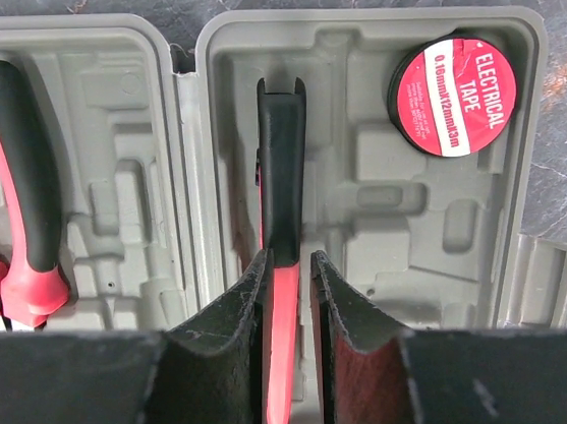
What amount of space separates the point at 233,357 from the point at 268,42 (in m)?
0.116

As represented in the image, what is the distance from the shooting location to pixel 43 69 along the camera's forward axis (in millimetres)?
154

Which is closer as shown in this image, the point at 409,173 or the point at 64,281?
the point at 409,173

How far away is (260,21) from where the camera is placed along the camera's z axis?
13.3 centimetres

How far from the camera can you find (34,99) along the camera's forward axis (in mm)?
156

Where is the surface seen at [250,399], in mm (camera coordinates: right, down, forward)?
(-5, 31, 66)

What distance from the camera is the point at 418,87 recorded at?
0.459 ft

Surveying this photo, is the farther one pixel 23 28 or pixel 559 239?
pixel 559 239

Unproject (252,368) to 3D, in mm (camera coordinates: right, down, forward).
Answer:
(-5, 27, 70)

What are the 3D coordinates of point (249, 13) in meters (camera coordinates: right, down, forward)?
(-0.011, -0.066, 0.132)

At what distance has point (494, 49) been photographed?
13.5 centimetres

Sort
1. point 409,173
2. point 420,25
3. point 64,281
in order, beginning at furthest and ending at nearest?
1. point 64,281
2. point 409,173
3. point 420,25

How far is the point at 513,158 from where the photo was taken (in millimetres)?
149

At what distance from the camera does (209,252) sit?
0.160m

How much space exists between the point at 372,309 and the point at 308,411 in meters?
0.136

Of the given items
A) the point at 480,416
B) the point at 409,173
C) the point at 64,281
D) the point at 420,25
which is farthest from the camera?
the point at 64,281

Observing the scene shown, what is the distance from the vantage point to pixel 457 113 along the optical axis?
141 millimetres

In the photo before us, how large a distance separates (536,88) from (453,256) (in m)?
0.074

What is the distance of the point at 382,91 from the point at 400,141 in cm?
2.1

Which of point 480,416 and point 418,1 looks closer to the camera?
point 480,416

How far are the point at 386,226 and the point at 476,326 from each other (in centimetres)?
6.9

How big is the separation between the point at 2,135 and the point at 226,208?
0.084m

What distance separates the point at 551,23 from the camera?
153 mm
